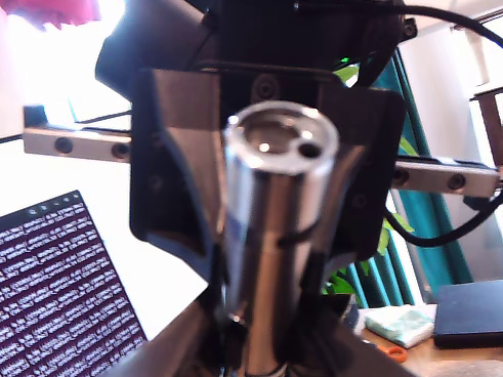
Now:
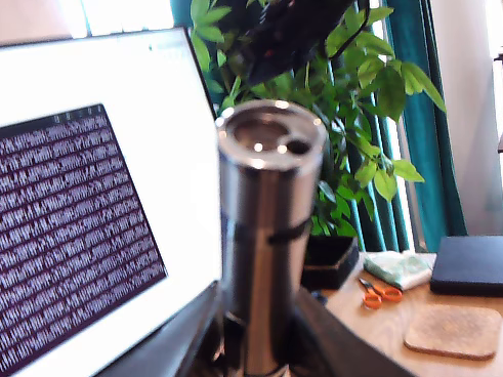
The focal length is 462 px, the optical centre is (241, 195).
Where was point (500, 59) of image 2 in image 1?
[476, 99]
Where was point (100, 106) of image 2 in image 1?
[76, 192]
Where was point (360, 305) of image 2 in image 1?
hidden
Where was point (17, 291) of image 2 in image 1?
out of view
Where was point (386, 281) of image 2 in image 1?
[389, 339]
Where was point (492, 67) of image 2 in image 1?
[469, 107]
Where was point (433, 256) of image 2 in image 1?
[434, 308]
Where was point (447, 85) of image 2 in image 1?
[428, 129]
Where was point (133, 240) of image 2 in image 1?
[118, 326]
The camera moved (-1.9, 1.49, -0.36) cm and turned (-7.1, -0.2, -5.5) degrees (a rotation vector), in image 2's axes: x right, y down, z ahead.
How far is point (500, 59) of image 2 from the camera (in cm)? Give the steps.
In image 1: (476, 99)
Lens distortion: small
Corrected for the turn = (476, 99) rotated by (7.1, 0.2, 5.5) degrees = (497, 61)
Parallax in x = 497 − 500 = -3 px, too small to triangulate
Estimated depth ≈ 228.9 cm
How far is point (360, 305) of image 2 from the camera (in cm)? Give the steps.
In image 1: hidden, so can't triangulate
Estimated depth ≈ 68.0 cm
